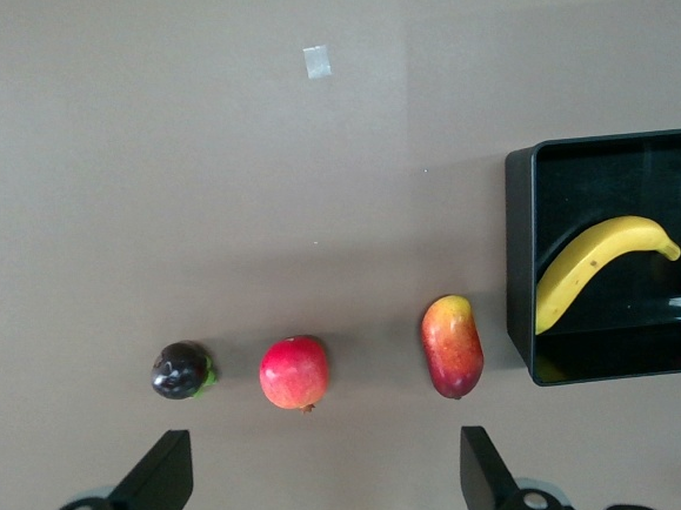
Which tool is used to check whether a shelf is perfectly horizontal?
A spirit level
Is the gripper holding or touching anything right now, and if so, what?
Nothing, the jaws are empty
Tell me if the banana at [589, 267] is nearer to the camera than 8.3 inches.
No
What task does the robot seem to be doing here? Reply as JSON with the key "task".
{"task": "sorting produce into a container"}
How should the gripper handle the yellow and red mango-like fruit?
Grip it gently around its sides
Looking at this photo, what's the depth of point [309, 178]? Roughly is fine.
20 inches
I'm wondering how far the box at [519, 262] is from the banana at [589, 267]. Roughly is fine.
3 inches
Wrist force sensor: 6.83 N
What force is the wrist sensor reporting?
The wrist sensor is reporting 6.83 N.
